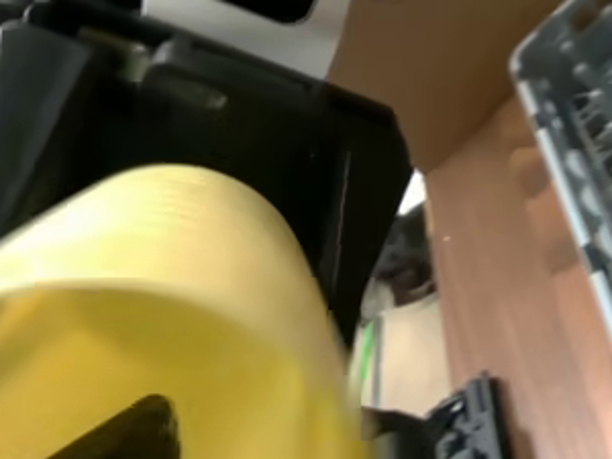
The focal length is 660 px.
Q1. How much distance separates the camera from the surface at 351,43? No need to be exact. Tell me briefly.
A1. 85 centimeters, roughly.

Q2. What's nearer the camera in this picture, the surface at 143,117 or the surface at 549,372? Tell me briefly.
A2. That would be the surface at 143,117.

Q3. Which sits further from the lens, the surface at 429,396 or the surface at 353,137? Tell me briefly.
A3. The surface at 429,396, it's more distant.

Q4. From where this photo was taken, how far away is the surface at 455,300? No need to be exact. Tell me briefly.
A4. Close to 72 centimeters.

Q5. Report the depth value at the surface at 404,70. No need to be exact. Tell me briefly.
A5. Maybe 86 centimeters.

Q6. The surface at 143,117 is how far from the surface at 404,70? No need to be exact. Tell me briefly.
A6. My estimate is 73 centimeters.

